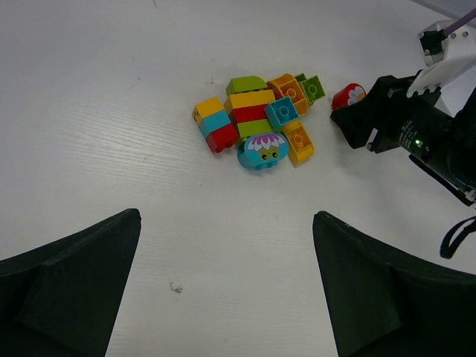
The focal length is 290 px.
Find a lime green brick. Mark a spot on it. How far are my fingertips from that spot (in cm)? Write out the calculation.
Where the fingertips would meet: at (224, 216), depth ~ 14.9 cm
Lime green brick: at (242, 85), depth ~ 37.1 cm
Forward = object depth - fingertip depth = 37.1 - 14.9 = 22.2 cm
Right of the fingertips ~ 1.5 cm
Down from the fingertips ~ -14.2 cm
Straight-line distance = sqrt(forward**2 + right**2 + down**2) = sqrt(22.2**2 + 1.5**2 + (-14.2)**2) = 26.4 cm
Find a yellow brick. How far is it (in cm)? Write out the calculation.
Location: (263, 97)
Opposite edges: (224, 106), (273, 92)
Size in pixels = sqrt((273 - 224)**2 + (106 - 92)**2) = 51 px
Actual size ~ 6.6 cm
Depth = focal length * actual size / size in pixels = 290 * 6.6 / 51 = 37.5 cm
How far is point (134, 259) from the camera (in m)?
0.331
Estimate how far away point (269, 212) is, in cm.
39.1
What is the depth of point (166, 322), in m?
0.330
